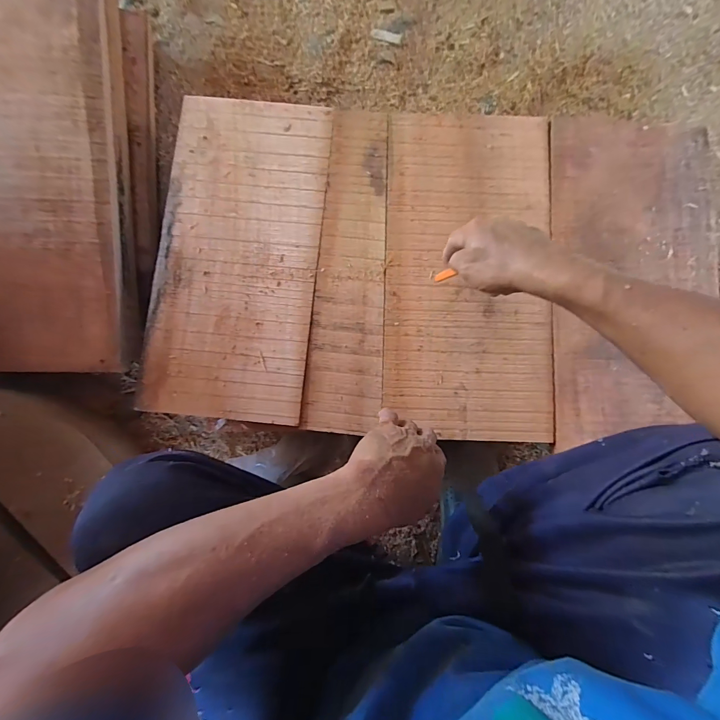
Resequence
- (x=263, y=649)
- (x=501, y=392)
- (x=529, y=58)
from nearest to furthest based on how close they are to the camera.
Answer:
(x=263, y=649) < (x=501, y=392) < (x=529, y=58)

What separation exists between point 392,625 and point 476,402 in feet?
1.01

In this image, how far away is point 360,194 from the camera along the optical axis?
565mm

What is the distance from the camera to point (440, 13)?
2.503 ft

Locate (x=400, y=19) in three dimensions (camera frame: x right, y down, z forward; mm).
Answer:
(84, -705, 738)

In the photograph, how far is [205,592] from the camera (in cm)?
22.0

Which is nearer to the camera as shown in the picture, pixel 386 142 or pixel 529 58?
pixel 386 142

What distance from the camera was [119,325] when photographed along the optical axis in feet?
1.88

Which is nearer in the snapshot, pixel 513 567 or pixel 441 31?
pixel 513 567

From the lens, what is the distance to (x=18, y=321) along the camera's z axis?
55.4 centimetres

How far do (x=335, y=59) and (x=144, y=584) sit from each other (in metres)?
0.90

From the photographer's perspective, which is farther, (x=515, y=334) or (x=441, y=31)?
(x=441, y=31)

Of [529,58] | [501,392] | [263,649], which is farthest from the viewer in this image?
[529,58]

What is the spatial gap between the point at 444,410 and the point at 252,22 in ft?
2.85

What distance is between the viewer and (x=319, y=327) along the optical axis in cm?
54.7

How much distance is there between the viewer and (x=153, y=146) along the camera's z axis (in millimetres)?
670

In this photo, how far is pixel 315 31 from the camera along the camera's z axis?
0.73 meters

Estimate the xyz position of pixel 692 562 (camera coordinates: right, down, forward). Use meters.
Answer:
(0.227, 0.138, 0.244)

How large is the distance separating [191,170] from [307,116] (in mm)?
207

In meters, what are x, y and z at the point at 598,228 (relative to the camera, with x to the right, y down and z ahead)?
(0.376, -0.208, 0.561)

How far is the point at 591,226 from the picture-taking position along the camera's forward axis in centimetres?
56.1

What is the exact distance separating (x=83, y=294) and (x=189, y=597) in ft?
1.76

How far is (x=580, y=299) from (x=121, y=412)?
0.73 metres
